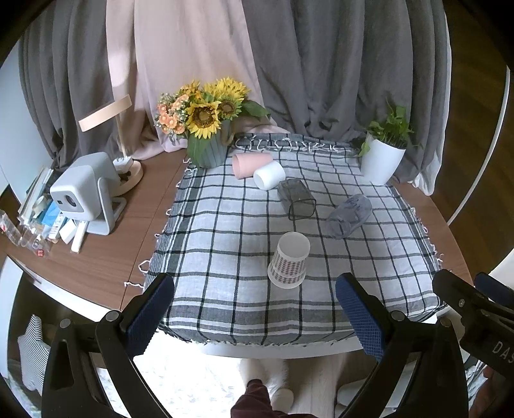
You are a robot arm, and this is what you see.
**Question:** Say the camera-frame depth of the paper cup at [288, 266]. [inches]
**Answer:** 11.8 inches

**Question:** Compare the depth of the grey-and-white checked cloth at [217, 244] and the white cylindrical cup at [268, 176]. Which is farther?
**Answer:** The white cylindrical cup

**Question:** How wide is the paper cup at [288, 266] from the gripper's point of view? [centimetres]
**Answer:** 5.6 centimetres

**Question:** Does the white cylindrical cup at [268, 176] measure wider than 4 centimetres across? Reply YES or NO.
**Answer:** YES

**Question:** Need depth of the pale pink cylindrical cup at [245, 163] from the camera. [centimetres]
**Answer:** 51.7 centimetres

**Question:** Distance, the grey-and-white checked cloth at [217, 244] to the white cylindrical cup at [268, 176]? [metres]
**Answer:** 0.213 metres

